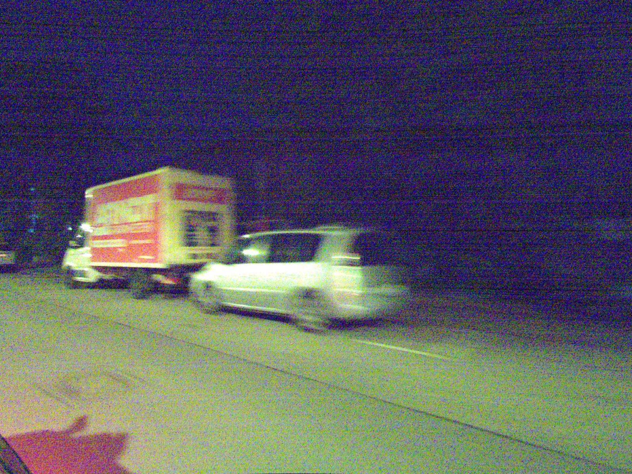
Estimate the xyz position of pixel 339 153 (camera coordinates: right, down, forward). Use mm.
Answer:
(582, -1999, 9682)

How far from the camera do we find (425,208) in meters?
9.66

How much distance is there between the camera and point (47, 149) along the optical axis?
26.2m

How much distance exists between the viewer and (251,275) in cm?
728

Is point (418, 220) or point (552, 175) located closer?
point (552, 175)

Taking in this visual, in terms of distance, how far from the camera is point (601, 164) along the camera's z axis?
28.1 feet

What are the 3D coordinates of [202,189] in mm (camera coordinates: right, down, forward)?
(-2996, -1217, 10205)

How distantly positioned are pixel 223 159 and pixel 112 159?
1266 centimetres

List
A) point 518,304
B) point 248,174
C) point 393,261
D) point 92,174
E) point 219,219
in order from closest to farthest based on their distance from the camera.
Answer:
point 393,261 < point 518,304 < point 219,219 < point 248,174 < point 92,174

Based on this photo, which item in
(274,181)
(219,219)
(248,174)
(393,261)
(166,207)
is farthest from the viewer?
(248,174)

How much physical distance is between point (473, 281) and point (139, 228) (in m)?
8.41

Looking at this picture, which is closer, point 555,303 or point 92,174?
point 555,303

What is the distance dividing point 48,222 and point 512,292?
25.0 metres

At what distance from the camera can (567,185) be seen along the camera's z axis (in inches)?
289

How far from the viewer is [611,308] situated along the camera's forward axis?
8.05 meters

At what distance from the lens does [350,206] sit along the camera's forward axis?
33.2ft

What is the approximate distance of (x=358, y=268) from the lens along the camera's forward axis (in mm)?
6020

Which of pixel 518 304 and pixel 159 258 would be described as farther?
pixel 159 258

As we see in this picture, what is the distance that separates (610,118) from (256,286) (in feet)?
22.3

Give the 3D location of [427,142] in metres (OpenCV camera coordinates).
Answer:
(2.28, -1.88, 8.19)

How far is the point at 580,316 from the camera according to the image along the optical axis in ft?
24.6

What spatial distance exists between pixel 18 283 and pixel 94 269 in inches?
247

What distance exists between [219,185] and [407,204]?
5.39 meters
